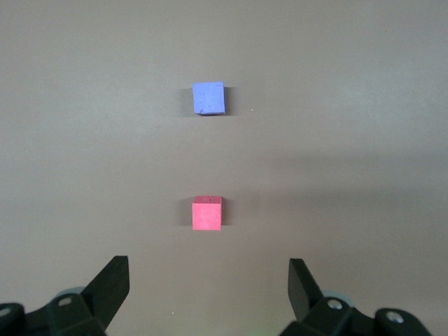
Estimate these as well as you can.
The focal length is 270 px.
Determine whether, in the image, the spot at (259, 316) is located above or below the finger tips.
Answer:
below
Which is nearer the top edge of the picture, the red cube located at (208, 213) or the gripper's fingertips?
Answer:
the red cube located at (208, 213)
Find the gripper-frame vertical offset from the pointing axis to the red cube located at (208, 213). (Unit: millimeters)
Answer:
64 millimeters down
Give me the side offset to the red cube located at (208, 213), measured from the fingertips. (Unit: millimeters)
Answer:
28 millimeters to the left
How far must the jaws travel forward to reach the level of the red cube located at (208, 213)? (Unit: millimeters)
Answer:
405 millimeters
